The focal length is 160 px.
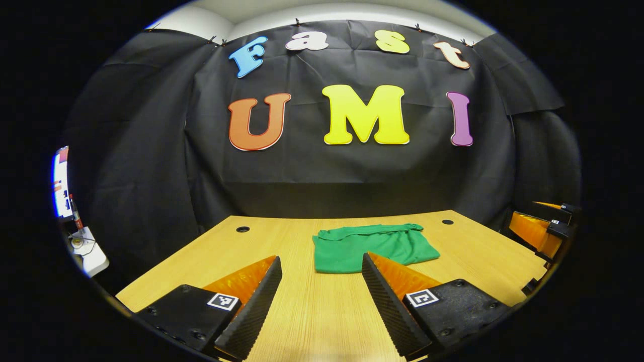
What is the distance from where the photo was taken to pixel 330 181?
0.623 metres

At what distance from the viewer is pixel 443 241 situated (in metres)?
0.381

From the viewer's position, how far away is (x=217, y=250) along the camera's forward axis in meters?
0.383

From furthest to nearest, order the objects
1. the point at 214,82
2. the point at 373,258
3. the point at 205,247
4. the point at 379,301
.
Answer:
1. the point at 214,82
2. the point at 205,247
3. the point at 373,258
4. the point at 379,301

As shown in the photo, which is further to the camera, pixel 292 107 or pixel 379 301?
pixel 292 107

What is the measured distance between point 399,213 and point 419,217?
0.309ft

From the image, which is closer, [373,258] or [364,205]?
[373,258]

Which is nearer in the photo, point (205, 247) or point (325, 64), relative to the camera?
point (205, 247)

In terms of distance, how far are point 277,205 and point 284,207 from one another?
0.086ft

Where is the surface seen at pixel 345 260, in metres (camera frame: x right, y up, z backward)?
(0.064, -0.228, -0.375)

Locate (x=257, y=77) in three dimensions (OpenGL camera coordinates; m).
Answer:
(-0.305, 0.580, -0.571)

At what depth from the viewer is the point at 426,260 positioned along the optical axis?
31.8 centimetres

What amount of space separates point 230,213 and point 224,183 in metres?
0.164

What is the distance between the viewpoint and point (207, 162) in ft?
1.961

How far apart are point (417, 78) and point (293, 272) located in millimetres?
1028

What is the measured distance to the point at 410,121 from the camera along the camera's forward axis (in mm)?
569

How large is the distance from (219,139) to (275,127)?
273mm

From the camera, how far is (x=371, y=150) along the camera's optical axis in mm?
601

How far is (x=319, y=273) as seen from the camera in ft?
1.111

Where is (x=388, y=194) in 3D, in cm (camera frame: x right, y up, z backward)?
(28.4, -5.2, -63.8)

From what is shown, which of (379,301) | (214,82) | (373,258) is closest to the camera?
(379,301)

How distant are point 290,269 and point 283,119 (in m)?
0.605

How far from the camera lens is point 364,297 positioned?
0.818 ft
